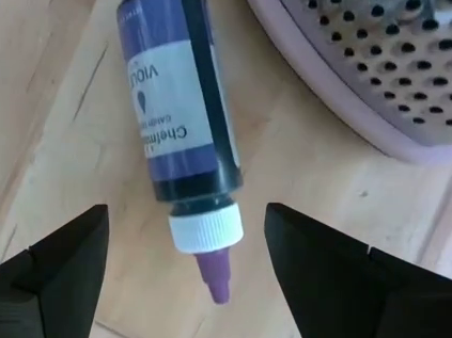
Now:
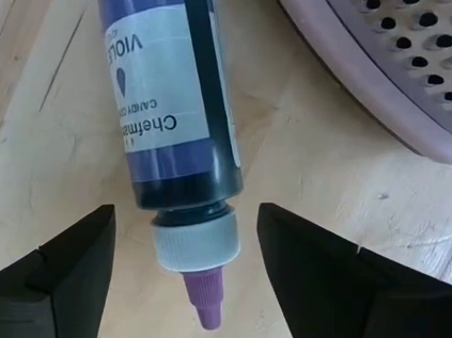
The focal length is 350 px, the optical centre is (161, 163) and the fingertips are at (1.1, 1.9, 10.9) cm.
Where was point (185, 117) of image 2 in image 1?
[193, 128]
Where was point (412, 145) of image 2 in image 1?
[381, 149]
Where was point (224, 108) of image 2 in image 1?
[225, 120]
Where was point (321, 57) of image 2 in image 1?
[301, 78]
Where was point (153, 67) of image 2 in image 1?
[167, 90]
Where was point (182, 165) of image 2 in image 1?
[193, 166]
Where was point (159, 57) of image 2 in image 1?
[172, 81]
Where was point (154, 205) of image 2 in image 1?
[170, 199]
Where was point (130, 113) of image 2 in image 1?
[150, 126]
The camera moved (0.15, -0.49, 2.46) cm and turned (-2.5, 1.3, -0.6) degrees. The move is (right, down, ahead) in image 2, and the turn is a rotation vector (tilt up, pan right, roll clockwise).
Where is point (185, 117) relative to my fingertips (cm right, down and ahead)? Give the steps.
In image 1: (193, 128)
Lens distortion: small
Corrected for the turn = (193, 128) rotated by (2.5, -1.3, 0.6) degrees = (186, 113)
Shift in y = 113 - 117 = -4 px, too small to triangulate
Depth ≈ 9.3 cm
Right of the camera = (x - centre x) × depth / focal length = (185 - 161) × 9.3 / 350 = 0.6 cm
Down from the camera = (y - centre y) × depth / focal length = (117 - 163) × 9.3 / 350 = -1.2 cm
Offset = (right, down, depth) - fingertips = (0.6, -1.2, 9.3) - (1.1, 1.9, 10.9) = (-0.5, -3.1, -1.6) cm
Would closing now pinch that exact spot? no
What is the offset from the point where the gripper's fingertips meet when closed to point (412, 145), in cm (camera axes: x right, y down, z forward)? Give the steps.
In image 1: (381, 149)
Lens distortion: small
Corrected for the turn = (381, 149) rotated by (2.5, -1.3, 0.6) degrees = (371, 136)
Shift in x = 371 - 412 = -41 px
Pixels from centre = 371 - 161 = 210 px
Depth = (focal length × move right - pixels from centre × move ahead) / shift = (350 × 0.15 - 210 × 2.46) / (-41) = (52.5 - 516.6) / (-41) = -464.1 / (-41) = 11.3 cm
Right of the camera = (x - centre x) × depth / focal length = (412 - 161) × 11.3 / 350 = 8.1 cm
Down from the camera = (y - centre y) × depth / focal length = (145 - 163) × 11.3 / 350 = -0.6 cm
Offset = (right, down, depth) - fingertips = (8.1, -0.6, 11.3) - (1.1, 1.9, 10.9) = (7.0, -2.5, 0.4) cm
Would closing now pinch that exact spot? no
